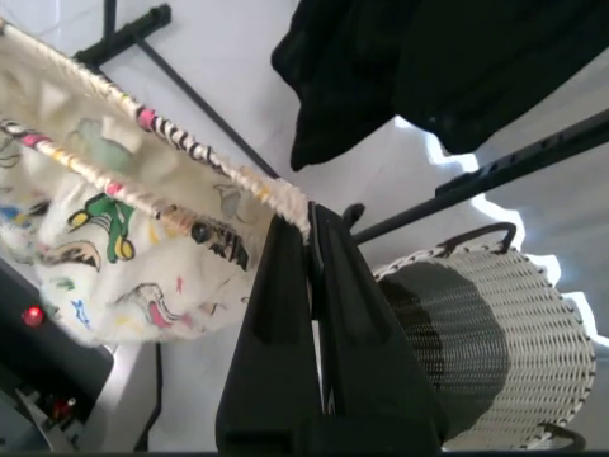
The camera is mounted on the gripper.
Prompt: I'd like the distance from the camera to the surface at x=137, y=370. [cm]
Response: 59.8 centimeters

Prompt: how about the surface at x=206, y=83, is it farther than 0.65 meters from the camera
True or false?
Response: True

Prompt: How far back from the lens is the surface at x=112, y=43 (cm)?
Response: 91.9 centimeters

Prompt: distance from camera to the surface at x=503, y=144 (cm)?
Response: 110.8 centimeters

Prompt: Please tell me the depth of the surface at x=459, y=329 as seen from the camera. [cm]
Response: 93.2 centimeters

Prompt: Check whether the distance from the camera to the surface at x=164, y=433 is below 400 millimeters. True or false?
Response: False

